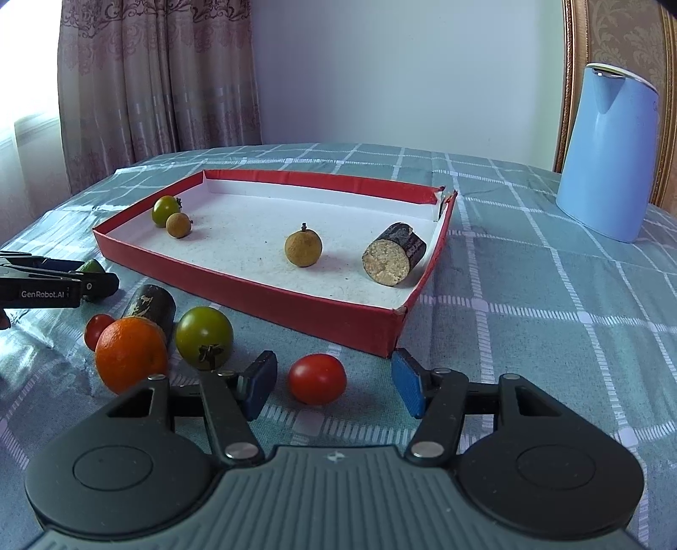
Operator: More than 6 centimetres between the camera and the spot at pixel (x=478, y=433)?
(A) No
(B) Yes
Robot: (B) Yes
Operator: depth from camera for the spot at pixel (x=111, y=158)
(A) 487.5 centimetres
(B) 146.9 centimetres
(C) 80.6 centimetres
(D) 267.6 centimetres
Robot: (C) 80.6 centimetres
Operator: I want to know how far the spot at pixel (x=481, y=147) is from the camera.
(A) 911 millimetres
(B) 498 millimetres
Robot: (A) 911 millimetres
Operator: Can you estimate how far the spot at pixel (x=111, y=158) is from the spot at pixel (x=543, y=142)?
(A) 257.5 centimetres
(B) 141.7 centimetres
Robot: (B) 141.7 centimetres
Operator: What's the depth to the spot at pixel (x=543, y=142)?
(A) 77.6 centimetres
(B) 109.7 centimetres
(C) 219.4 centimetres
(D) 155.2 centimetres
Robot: (A) 77.6 centimetres
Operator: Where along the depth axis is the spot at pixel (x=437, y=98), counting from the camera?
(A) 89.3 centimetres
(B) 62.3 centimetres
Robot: (A) 89.3 centimetres
